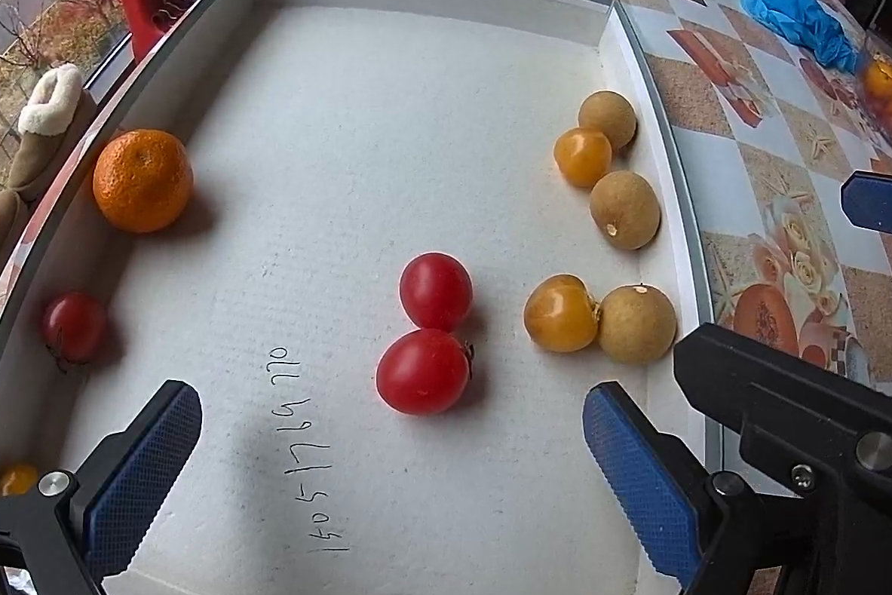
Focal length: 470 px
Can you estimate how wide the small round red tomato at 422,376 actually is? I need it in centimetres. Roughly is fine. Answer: 2 cm
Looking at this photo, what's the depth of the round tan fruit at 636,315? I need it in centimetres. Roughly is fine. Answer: 12 cm
